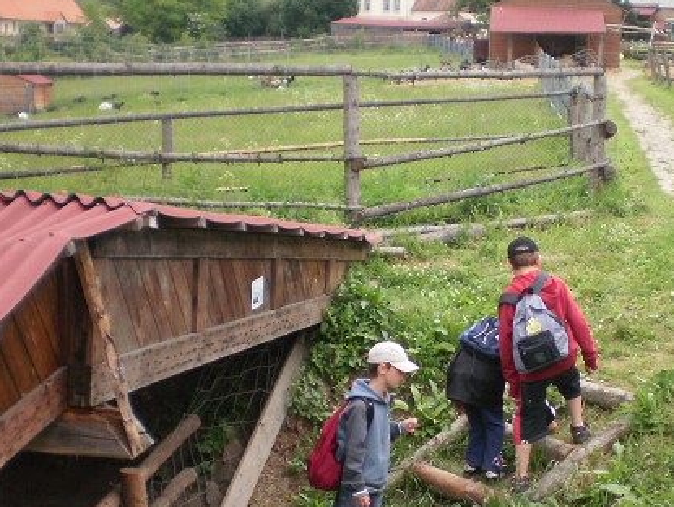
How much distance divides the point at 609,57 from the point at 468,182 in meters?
33.2

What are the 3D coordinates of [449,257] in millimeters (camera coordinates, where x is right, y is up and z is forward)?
(1087, -40, 10160)

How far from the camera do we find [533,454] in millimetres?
6556

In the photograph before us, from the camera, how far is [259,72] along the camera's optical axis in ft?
29.7

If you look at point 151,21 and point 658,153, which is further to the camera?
point 151,21

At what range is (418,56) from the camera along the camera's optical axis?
157ft

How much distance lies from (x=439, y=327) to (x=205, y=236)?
2394 mm

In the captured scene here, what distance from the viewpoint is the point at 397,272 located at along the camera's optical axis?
9317mm

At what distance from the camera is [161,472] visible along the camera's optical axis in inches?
269

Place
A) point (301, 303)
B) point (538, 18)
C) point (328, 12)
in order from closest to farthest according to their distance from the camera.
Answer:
point (301, 303) < point (538, 18) < point (328, 12)

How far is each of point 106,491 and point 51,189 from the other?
4.93 metres

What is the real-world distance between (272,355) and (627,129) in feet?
50.6

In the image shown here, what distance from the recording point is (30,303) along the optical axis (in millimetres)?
4827

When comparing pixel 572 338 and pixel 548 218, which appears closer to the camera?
pixel 572 338

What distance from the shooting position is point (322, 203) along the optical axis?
1018 centimetres

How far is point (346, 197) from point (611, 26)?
3709 cm

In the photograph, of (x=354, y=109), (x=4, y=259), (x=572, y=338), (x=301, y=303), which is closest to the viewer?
(x=4, y=259)

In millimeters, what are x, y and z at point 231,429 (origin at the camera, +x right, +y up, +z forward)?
(-714, -1198, 7156)

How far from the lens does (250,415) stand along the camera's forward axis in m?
7.40

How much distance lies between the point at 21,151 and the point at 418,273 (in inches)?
135

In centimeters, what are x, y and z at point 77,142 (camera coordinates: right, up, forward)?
(-301, 128, 1271)

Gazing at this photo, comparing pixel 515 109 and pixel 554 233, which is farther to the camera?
pixel 515 109

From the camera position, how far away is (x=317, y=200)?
1117 centimetres
